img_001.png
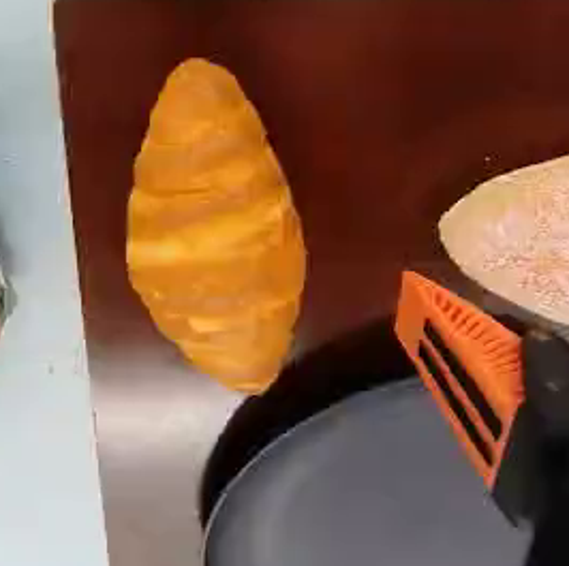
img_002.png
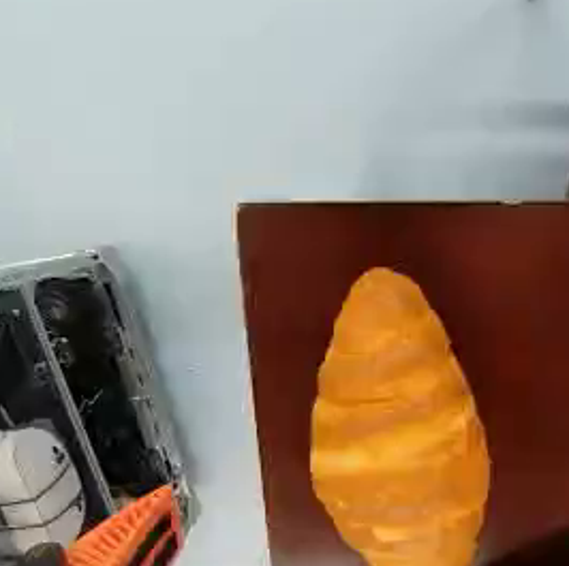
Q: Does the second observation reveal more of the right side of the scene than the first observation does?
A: no
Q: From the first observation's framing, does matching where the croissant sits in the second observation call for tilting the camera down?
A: no
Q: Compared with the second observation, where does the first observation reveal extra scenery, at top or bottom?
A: bottom
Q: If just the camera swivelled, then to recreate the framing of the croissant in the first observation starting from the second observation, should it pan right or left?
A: right
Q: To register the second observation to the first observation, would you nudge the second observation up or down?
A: up
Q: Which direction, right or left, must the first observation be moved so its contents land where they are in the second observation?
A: right
